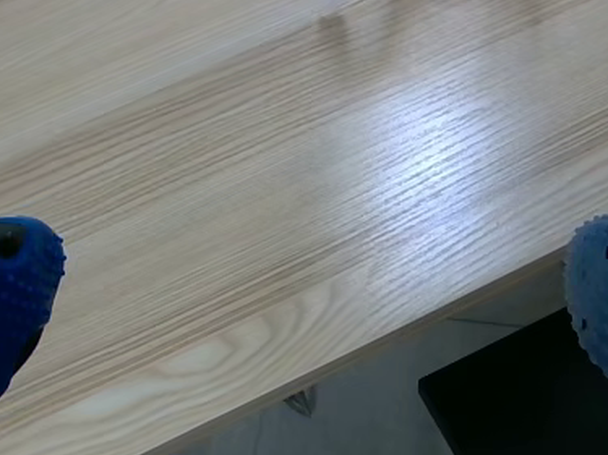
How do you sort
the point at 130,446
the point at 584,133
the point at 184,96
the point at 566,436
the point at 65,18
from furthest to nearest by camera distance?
the point at 566,436
the point at 65,18
the point at 184,96
the point at 584,133
the point at 130,446

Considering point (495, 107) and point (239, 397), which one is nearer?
point (239, 397)

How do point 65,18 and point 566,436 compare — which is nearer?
point 65,18

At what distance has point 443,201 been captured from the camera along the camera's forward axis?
0.312 metres

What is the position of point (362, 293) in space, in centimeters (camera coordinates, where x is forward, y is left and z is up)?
(29.2, -2.6, -3.0)

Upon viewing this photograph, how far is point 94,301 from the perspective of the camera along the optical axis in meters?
0.309

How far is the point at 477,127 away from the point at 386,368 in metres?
0.751

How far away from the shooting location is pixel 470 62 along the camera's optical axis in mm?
356

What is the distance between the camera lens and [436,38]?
1.212 feet

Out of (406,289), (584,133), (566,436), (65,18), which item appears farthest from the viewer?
(566,436)

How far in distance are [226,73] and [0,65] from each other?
6.43 inches

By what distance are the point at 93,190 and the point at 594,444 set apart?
15.04 inches

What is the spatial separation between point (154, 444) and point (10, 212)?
0.163 m

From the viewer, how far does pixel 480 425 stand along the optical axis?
48.0 centimetres

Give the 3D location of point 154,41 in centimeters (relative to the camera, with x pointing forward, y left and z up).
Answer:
(40.5, 9.6, 12.1)

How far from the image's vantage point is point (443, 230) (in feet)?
0.997

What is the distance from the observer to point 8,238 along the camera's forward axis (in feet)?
0.308

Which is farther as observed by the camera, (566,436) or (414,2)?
(566,436)

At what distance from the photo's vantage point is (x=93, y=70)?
1.310 ft

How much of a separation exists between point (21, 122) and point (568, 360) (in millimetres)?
424

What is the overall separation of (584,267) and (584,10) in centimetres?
30.7

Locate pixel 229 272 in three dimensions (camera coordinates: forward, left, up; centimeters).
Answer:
(30.8, 3.6, -2.2)

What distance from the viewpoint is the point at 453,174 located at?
32.0 centimetres
